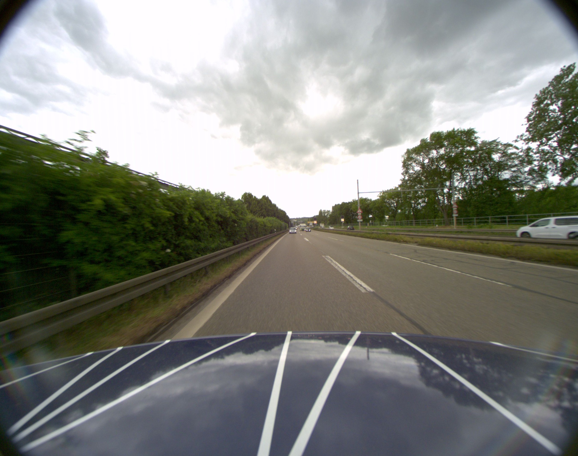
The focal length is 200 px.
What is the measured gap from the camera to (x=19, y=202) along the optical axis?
2450 mm

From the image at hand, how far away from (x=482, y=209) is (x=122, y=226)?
141ft

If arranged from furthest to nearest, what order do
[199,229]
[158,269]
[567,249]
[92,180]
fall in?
[567,249]
[199,229]
[158,269]
[92,180]

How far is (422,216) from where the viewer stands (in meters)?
51.3

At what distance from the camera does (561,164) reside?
22.4m

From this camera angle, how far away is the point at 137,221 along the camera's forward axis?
421 cm

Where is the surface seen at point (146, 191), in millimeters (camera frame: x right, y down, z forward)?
(-3373, -903, 4771)

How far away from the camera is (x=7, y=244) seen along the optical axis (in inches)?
96.8

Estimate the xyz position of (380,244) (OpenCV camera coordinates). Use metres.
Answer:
(7.01, 1.09, 15.68)

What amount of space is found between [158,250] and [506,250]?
12.6m

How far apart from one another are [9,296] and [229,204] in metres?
8.61

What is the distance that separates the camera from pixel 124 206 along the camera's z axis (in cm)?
392

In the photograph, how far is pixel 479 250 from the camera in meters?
9.68

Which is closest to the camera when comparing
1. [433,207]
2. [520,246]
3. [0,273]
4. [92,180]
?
[0,273]

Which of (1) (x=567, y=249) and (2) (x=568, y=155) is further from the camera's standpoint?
(2) (x=568, y=155)

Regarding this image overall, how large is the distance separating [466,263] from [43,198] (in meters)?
11.4

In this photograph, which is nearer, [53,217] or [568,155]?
[53,217]

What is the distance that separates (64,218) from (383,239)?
20840mm

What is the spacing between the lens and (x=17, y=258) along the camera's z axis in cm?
310

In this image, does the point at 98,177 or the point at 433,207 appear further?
the point at 433,207

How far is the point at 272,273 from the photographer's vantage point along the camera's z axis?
7.52 meters

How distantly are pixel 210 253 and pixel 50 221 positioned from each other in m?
4.82

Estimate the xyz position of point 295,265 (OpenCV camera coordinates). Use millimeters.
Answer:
(220, 1525, 8845)
